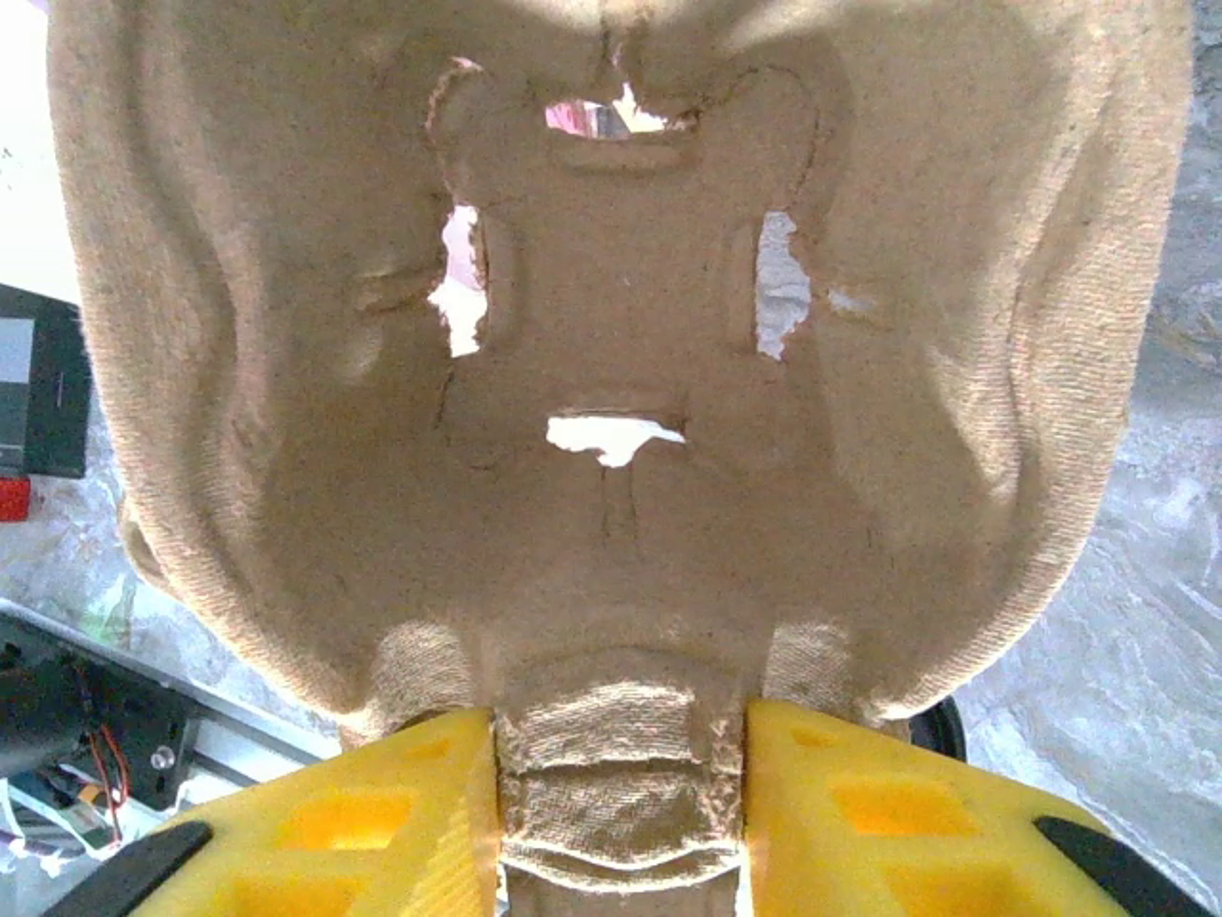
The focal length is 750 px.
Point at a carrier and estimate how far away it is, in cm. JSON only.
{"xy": [611, 363], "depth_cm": 10.6}
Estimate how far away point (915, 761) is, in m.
0.074
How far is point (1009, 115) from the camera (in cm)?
7.2
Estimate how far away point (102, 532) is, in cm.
48.9
